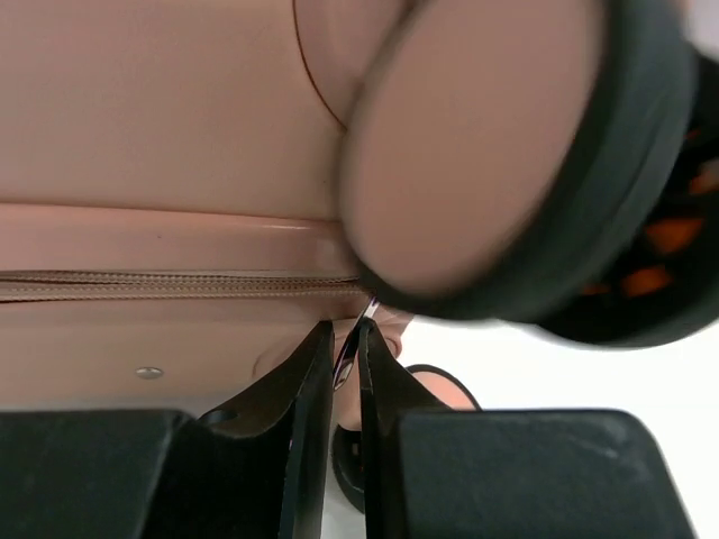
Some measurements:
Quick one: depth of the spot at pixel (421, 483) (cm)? Looks like 3.0 cm.
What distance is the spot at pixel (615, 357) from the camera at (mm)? It's roughly 282 mm from the lens.
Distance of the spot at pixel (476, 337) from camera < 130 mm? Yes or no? no
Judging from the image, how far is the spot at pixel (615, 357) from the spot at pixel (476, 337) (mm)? approx 93 mm
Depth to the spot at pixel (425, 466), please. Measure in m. Roughly 0.031 m.
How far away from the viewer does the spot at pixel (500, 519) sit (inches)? The spot at pixel (500, 519) sits about 1.1 in away.
